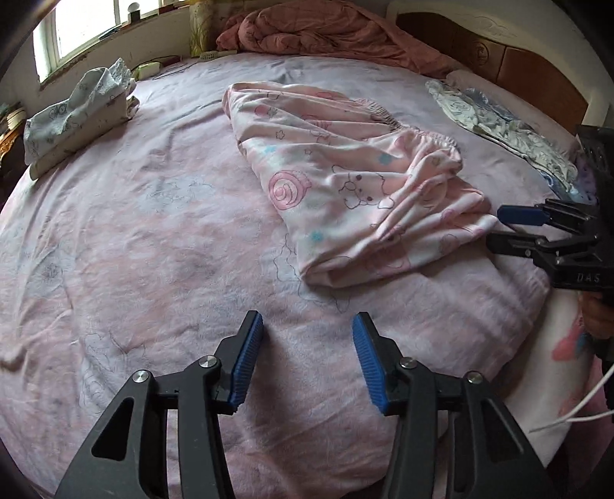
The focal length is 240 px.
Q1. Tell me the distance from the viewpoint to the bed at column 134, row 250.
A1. 5.6 inches from the camera.

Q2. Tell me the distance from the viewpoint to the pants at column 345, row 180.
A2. 5.9 inches from the camera.

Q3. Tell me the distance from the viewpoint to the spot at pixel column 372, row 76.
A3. 19.3 inches from the camera.

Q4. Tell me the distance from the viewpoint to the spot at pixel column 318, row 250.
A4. 4.9 inches from the camera.

